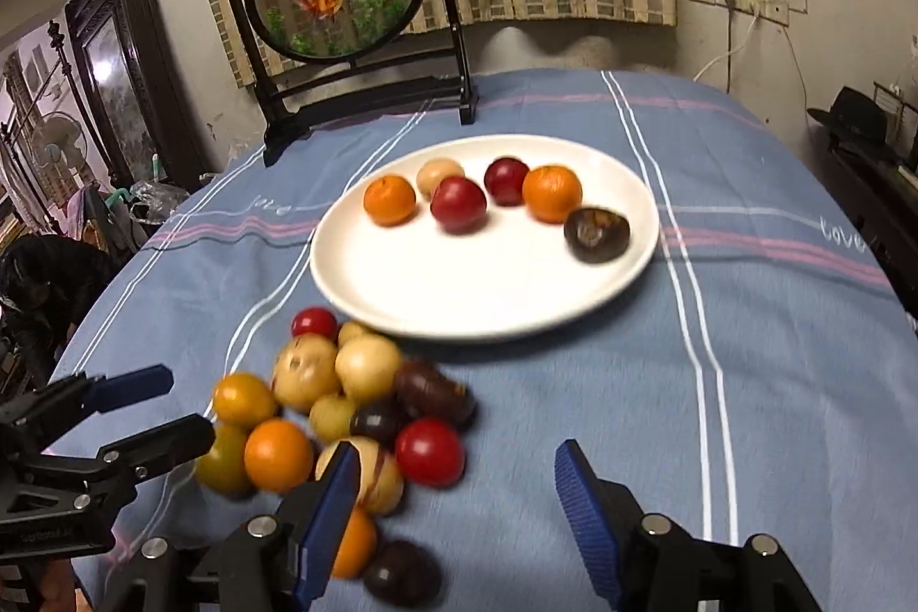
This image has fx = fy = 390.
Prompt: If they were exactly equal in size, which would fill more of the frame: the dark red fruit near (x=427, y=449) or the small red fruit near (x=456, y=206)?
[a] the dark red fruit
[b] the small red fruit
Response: a

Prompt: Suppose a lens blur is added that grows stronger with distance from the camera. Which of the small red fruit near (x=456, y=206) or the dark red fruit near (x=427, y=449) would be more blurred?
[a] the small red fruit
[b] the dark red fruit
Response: a

